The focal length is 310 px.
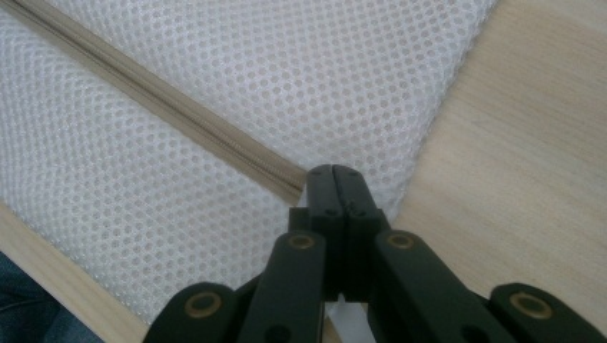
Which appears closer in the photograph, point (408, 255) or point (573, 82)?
point (408, 255)

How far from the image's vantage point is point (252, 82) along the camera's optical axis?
0.444 ft

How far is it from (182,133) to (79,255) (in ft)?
0.225

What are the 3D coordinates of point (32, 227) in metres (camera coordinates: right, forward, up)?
(-0.122, 0.139, -0.026)

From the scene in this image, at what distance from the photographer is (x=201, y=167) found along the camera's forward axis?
0.121 m

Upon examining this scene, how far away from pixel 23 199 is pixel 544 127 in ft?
0.741

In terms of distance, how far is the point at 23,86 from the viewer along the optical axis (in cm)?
15.0

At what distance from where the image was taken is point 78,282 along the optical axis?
0.137m

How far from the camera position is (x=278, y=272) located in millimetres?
60

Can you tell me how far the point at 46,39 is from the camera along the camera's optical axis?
15.7cm

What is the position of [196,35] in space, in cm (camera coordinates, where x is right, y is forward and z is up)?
(-4.9, 14.3, 6.3)

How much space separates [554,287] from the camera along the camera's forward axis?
115mm

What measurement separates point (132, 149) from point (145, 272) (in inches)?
2.12

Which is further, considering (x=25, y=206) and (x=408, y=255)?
(x=25, y=206)

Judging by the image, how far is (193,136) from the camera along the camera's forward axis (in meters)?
0.140

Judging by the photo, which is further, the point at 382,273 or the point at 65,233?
the point at 65,233

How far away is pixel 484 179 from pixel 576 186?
34 mm
